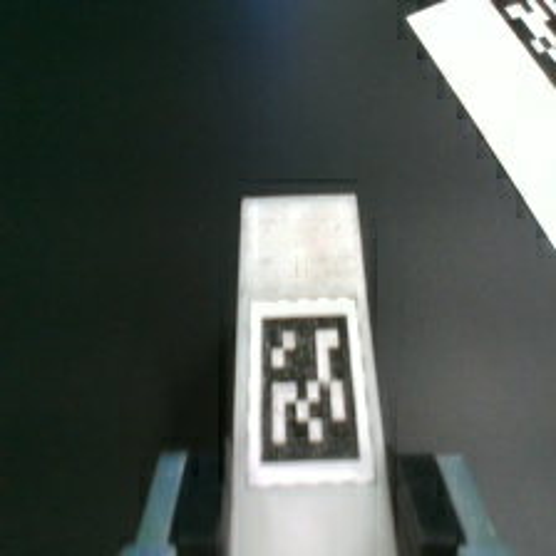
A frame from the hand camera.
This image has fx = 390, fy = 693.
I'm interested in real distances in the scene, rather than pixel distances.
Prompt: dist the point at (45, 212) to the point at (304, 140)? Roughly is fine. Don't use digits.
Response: Ten centimetres.

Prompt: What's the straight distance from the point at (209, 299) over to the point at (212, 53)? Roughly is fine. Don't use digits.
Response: Eight centimetres.

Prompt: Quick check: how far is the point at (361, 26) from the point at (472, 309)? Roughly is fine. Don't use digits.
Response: Ten centimetres.

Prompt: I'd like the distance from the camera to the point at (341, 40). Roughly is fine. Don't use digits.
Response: Nineteen centimetres.

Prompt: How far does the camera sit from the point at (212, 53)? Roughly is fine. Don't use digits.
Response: Eighteen centimetres.

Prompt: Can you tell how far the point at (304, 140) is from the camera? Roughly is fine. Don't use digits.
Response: Sixteen centimetres.

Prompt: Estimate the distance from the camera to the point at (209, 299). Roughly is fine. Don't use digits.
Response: Thirteen centimetres.

